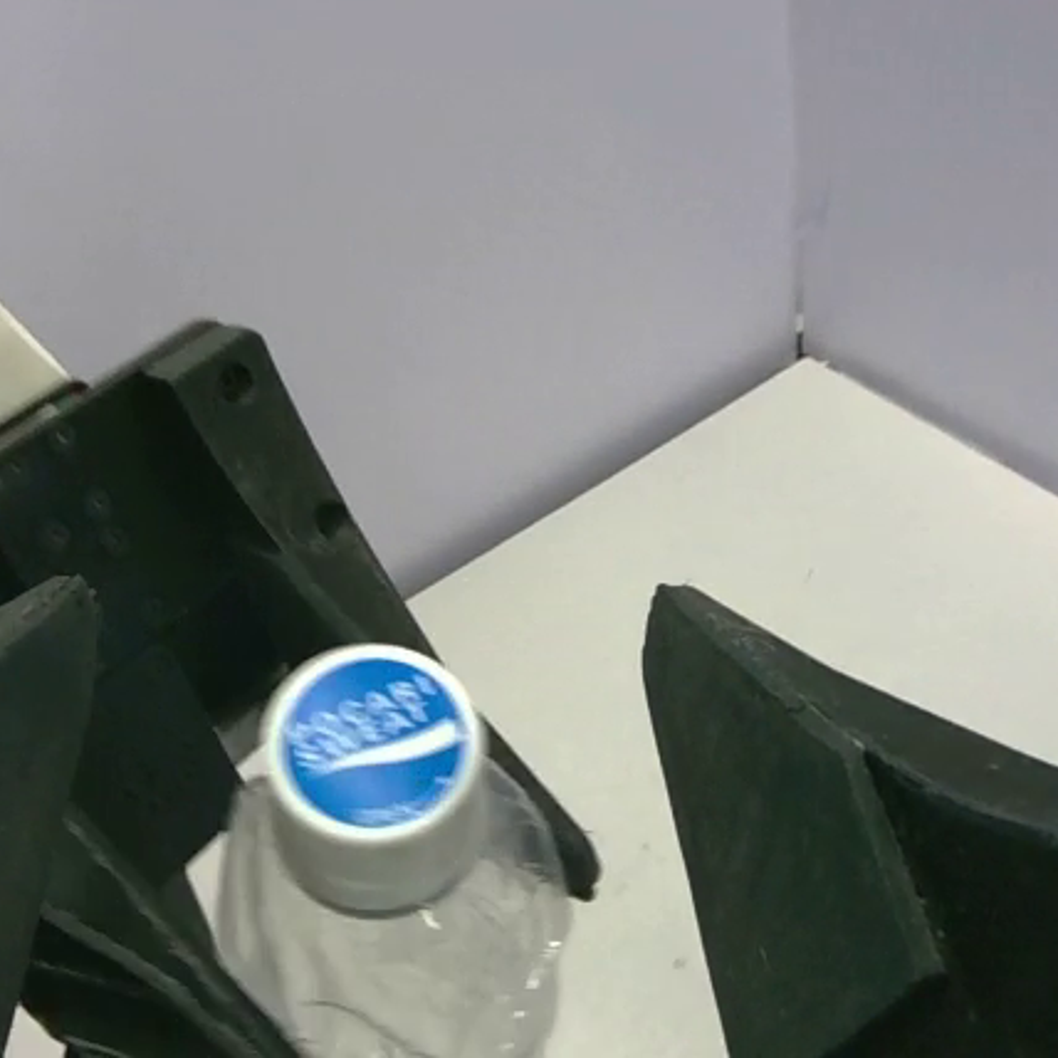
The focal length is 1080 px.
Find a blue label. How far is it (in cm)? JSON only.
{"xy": [376, 730], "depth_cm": 14.4}
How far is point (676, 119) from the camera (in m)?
0.811
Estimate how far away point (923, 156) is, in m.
0.771
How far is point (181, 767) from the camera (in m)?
0.224
